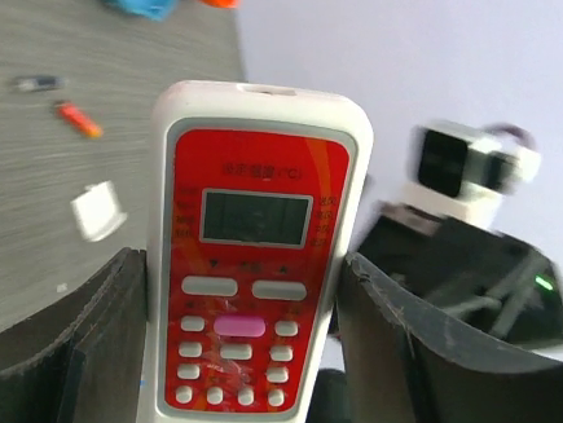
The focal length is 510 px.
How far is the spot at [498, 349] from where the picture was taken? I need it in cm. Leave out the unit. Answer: 7.9
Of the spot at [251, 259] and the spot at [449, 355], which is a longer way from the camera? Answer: spot at [251, 259]
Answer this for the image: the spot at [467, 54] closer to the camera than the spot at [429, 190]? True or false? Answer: false
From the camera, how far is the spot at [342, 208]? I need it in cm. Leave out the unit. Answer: 13.2
